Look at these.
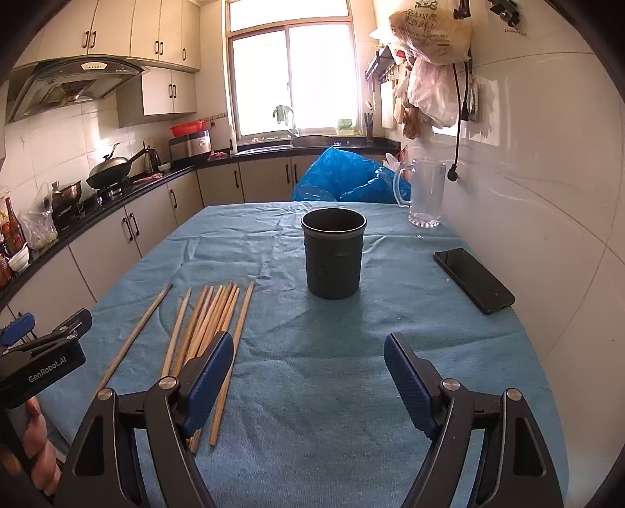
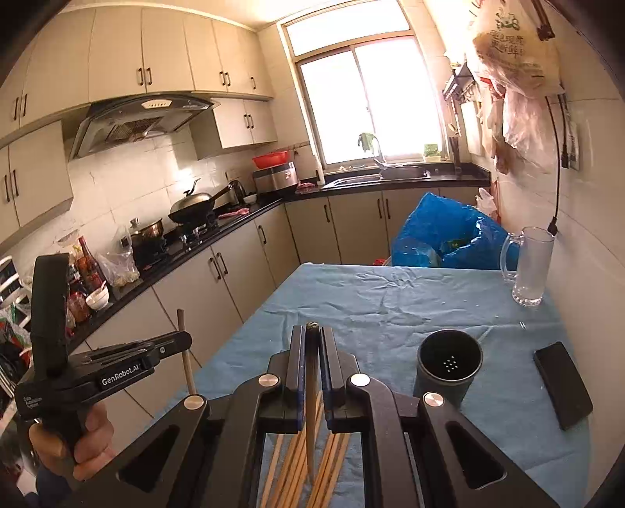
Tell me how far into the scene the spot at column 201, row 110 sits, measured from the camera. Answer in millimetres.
1128 millimetres.
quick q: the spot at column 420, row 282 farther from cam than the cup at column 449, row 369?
Yes.
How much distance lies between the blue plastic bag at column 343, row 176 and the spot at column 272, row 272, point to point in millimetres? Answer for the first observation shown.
636 millimetres.
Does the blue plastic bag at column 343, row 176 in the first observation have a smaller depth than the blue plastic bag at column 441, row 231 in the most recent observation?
No.
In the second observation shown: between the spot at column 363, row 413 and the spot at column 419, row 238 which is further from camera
The spot at column 419, row 238.
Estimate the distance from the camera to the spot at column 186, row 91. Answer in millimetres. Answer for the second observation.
1033 millimetres.
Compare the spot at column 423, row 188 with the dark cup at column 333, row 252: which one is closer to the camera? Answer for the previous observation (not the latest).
The dark cup at column 333, row 252.
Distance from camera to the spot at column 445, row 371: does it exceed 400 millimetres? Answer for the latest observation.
No.
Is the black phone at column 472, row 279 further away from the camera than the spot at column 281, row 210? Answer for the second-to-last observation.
No.
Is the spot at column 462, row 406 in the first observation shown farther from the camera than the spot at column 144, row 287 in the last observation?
No.
